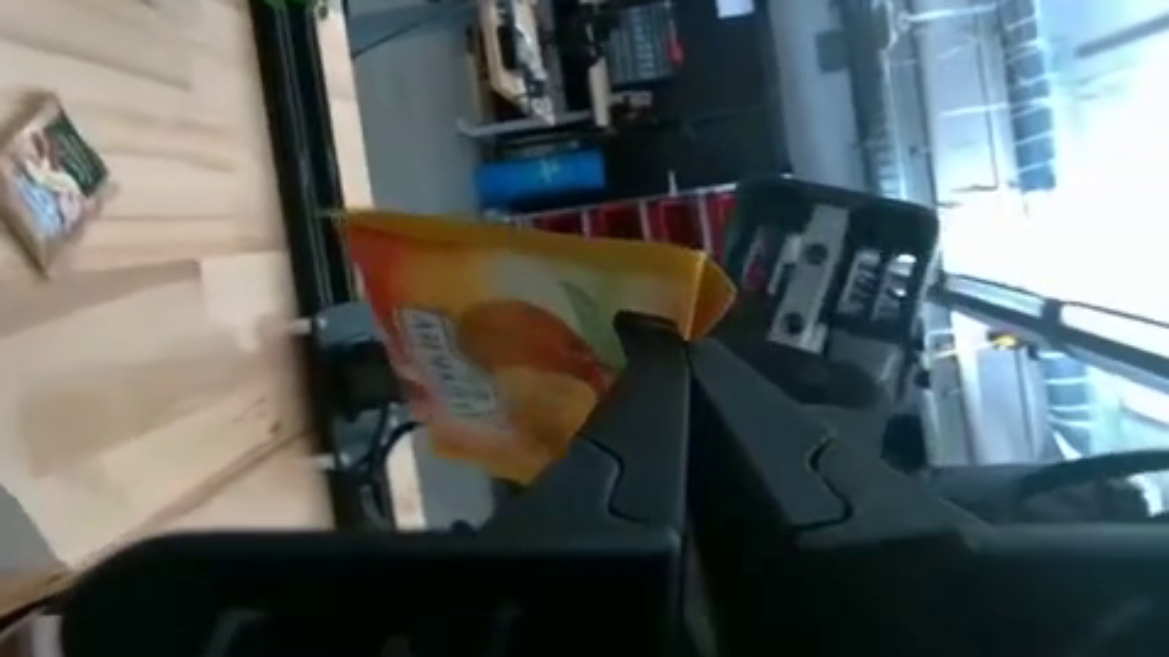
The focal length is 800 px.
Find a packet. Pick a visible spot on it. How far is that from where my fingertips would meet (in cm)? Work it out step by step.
Where the fingertips would meet: pixel (685, 379), depth ≈ 11.0 cm
Packet: pixel (47, 185), depth ≈ 38.6 cm
Forward = object depth − fingertip depth = 38.6 − 11.0 = 27.6 cm
Right of the fingertips ≈ -28.7 cm
Down from the fingertips ≈ -4.6 cm
Straight-line distance = √(forward² + right² + down²) = √(27.6² + (-28.7)² + (-4.6)²) = 40.1 cm
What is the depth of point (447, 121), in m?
4.056
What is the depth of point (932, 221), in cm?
20.9
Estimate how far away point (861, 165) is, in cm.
440.8
